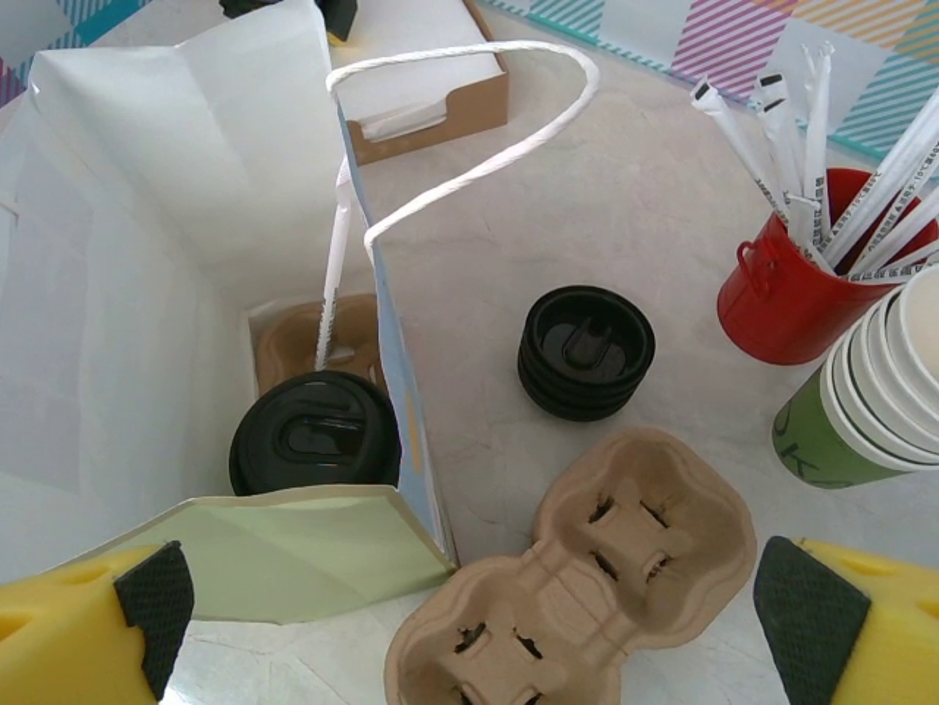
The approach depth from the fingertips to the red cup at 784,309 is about 11.7 inches.
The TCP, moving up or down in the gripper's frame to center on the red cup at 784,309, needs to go 2.9 inches down.
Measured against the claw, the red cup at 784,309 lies right.
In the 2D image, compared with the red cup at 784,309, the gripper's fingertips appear lower.
